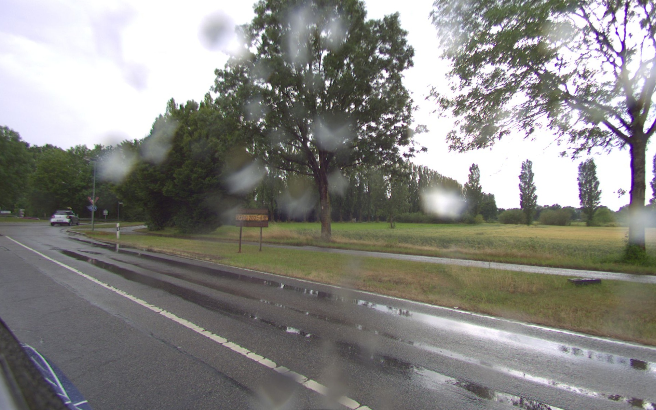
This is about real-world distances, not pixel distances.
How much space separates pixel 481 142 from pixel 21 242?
22.2 meters

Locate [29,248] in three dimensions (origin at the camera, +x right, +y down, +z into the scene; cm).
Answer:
(-1245, 186, 1444)

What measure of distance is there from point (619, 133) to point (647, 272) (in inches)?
191

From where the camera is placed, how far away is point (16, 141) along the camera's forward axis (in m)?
39.3

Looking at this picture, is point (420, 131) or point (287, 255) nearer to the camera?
point (287, 255)

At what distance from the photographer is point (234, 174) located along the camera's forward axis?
22.3m

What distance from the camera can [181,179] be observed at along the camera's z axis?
2429 cm

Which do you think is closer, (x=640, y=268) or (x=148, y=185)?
(x=640, y=268)

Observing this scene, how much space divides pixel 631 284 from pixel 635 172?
6.20 m

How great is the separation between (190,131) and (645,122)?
83.3ft

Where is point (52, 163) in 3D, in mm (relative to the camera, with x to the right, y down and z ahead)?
(-48341, -7007, 60849)

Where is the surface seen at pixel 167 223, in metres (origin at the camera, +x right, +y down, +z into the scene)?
(-14.76, 1.81, 32.40)

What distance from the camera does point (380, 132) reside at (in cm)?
1924

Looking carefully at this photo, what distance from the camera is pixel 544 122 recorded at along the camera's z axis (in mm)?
8814

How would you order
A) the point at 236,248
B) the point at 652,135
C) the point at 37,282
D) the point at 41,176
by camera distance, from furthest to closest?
1. the point at 41,176
2. the point at 236,248
3. the point at 652,135
4. the point at 37,282

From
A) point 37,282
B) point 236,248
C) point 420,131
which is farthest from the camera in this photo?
point 420,131

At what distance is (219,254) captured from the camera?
43.2 feet

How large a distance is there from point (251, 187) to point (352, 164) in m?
10.1

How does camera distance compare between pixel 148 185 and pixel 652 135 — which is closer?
pixel 652 135

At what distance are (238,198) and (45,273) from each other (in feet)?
60.7

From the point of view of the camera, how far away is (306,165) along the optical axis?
21.7 m

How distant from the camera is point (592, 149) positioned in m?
16.2

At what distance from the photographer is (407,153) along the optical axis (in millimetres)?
19039
